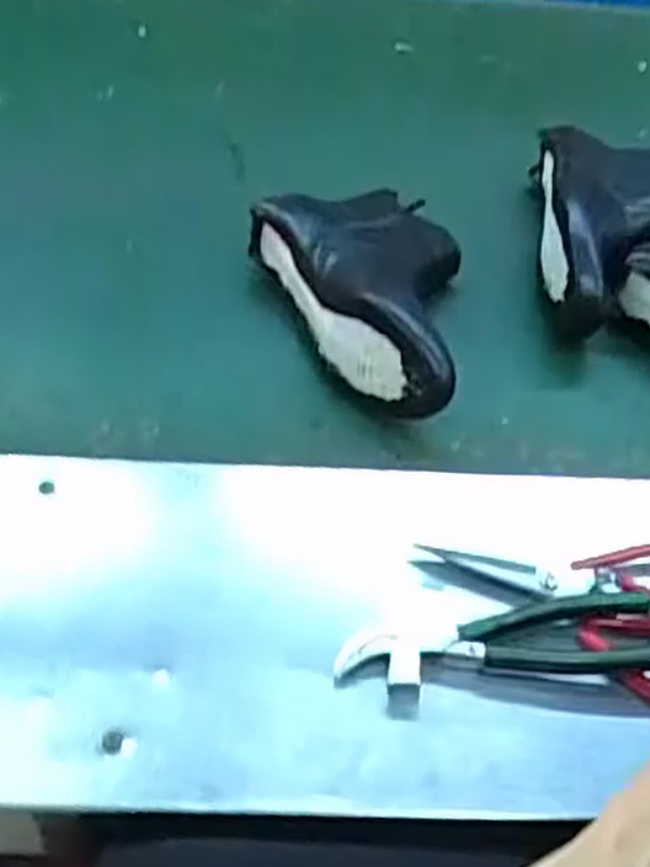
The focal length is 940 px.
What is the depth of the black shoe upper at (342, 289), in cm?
70.8
